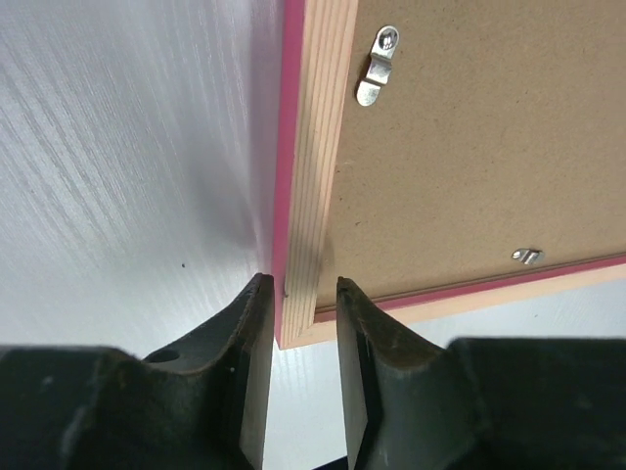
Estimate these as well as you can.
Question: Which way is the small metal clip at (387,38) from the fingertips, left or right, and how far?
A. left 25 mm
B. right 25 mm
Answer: B

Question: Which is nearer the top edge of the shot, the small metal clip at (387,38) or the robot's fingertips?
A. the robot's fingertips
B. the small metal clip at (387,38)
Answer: B

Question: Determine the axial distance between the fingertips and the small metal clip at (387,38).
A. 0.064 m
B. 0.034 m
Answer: B

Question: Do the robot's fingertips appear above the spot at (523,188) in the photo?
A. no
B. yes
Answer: A

